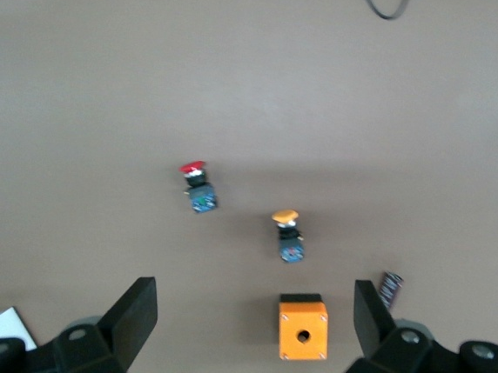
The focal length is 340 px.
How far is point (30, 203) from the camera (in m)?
0.55
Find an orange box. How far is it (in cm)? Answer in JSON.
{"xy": [302, 311], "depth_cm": 52.2}
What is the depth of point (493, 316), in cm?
59.1
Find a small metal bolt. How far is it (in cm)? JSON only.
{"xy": [481, 350], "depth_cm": 9.6}
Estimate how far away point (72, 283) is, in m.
0.57
